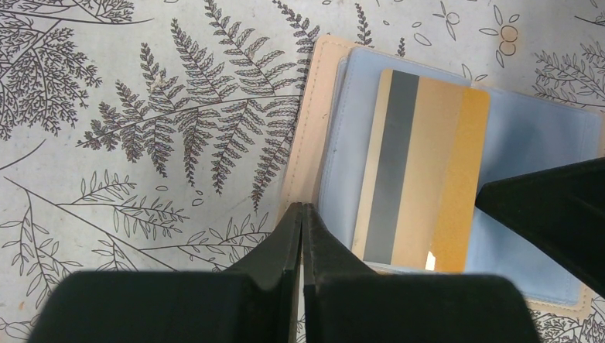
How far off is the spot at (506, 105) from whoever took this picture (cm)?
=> Estimated at 15.9 cm.
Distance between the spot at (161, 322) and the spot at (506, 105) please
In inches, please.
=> 6.9 in
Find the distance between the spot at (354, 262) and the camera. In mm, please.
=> Roughly 84 mm from the viewpoint.
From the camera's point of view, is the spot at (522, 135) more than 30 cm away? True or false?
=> False
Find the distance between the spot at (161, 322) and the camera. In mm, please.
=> It's about 30 mm away.
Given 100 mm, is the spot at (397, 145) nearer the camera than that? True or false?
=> False
